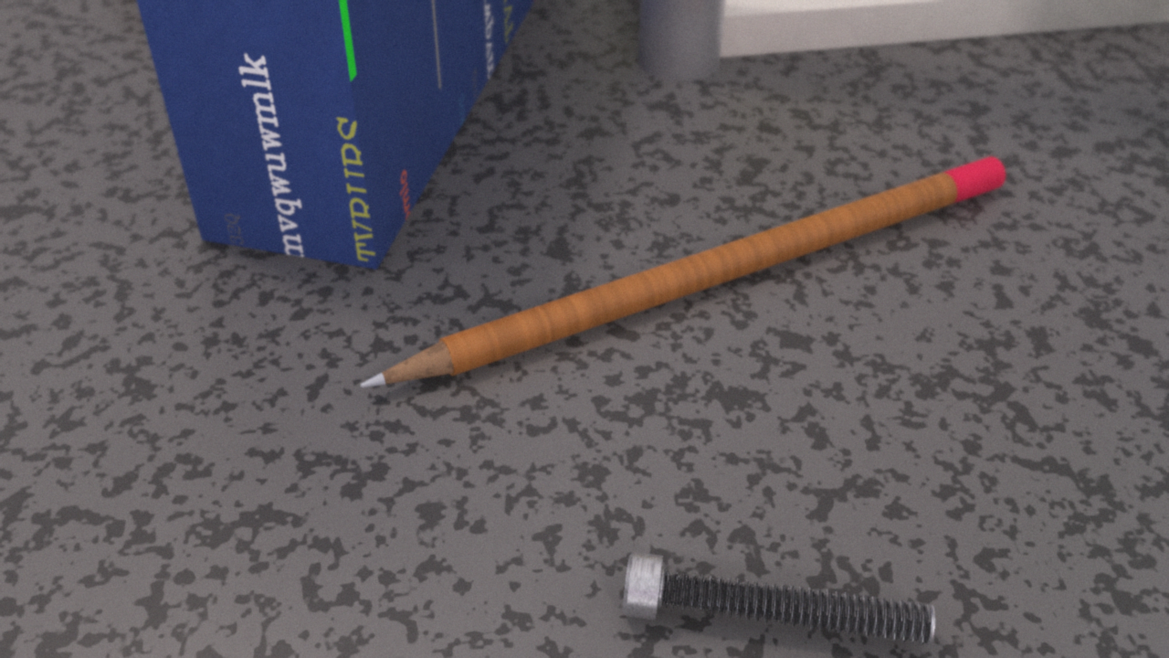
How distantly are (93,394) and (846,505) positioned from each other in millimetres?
131

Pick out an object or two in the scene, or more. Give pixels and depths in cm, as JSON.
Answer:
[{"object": "bolt", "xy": [774, 602], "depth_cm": 16.1}]

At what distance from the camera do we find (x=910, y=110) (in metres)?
0.272

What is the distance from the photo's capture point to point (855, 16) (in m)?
0.289

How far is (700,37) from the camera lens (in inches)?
10.73

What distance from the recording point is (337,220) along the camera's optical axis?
0.217 meters

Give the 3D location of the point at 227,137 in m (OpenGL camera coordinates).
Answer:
(-0.067, 0.036, -0.209)

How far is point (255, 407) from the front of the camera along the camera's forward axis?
196 millimetres

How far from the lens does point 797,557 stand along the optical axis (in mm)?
174

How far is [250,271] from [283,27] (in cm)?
5.4

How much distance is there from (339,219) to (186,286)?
0.109 feet

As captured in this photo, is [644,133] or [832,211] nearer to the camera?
[832,211]

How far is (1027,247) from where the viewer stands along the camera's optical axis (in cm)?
23.3

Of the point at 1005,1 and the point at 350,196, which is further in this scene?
the point at 1005,1

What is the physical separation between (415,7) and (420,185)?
0.125 ft

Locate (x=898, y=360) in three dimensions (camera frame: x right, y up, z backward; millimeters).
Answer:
(58, -6, -207)

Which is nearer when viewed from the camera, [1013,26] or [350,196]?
[350,196]

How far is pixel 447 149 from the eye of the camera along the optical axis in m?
0.254
